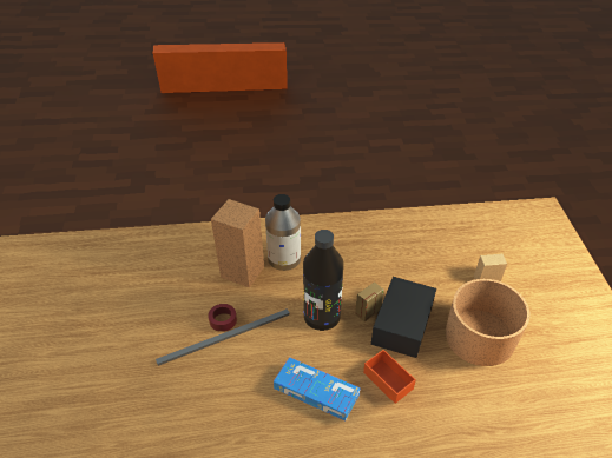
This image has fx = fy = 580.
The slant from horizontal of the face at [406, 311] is 0 deg.
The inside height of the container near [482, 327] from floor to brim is 3.2 inches.
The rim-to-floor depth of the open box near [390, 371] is 1.1 inches.
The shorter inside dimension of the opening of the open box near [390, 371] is 1.6 inches.
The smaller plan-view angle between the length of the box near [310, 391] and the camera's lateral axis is 29 deg.
